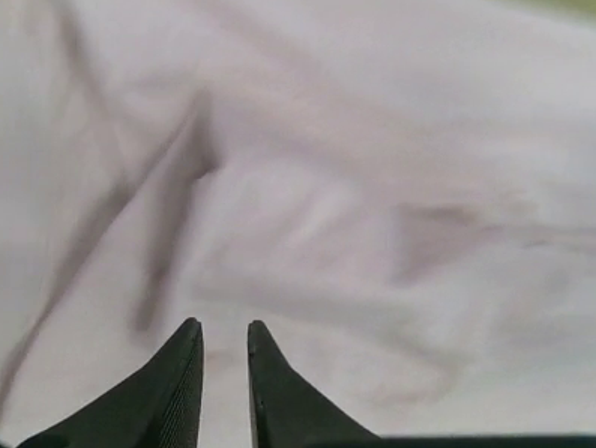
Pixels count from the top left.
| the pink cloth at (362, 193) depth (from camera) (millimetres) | 287 |
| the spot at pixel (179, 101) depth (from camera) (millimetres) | 246 |
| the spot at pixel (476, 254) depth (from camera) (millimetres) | 321 |
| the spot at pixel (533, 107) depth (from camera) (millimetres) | 321 |
